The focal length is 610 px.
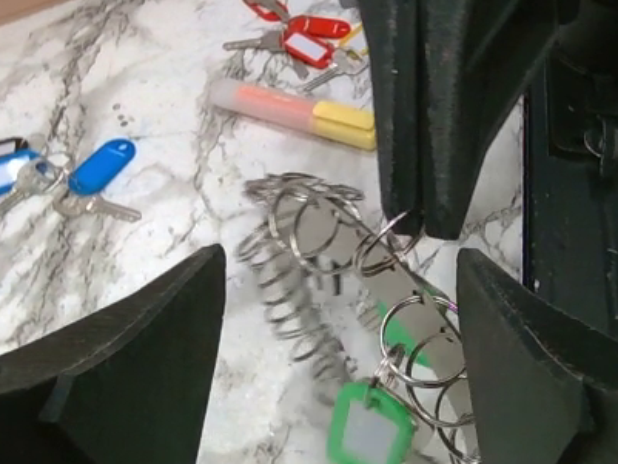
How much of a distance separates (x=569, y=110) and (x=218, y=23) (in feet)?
0.89

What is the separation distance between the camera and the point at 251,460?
0.917 ft

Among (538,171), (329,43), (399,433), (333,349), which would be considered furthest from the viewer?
(329,43)

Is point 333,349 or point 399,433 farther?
point 333,349

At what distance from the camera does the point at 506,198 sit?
0.36m

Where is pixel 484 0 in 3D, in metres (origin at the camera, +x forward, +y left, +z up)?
(0.146, -0.044, 0.058)

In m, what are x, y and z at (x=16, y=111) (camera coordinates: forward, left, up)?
(0.419, 0.196, 0.081)

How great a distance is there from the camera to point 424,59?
132mm

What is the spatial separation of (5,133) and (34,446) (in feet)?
1.27

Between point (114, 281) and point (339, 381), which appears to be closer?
point (339, 381)

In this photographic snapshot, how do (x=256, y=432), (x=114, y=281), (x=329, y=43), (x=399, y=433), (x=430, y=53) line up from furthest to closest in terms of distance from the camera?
(x=329, y=43), (x=114, y=281), (x=256, y=432), (x=399, y=433), (x=430, y=53)

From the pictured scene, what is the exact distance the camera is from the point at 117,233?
14.00 inches

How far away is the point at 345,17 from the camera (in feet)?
1.53

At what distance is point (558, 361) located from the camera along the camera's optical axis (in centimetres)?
7.8

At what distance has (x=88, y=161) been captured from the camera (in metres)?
0.38

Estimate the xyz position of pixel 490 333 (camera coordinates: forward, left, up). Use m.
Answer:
(0.106, -0.032, -0.018)

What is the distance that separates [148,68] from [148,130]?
6.3cm

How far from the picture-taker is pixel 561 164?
0.37 metres

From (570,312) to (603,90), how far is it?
0.17 metres

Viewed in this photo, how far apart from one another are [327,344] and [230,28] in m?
0.27

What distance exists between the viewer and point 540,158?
1.221 ft

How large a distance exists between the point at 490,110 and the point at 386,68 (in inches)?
1.46

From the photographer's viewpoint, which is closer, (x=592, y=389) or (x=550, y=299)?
(x=592, y=389)
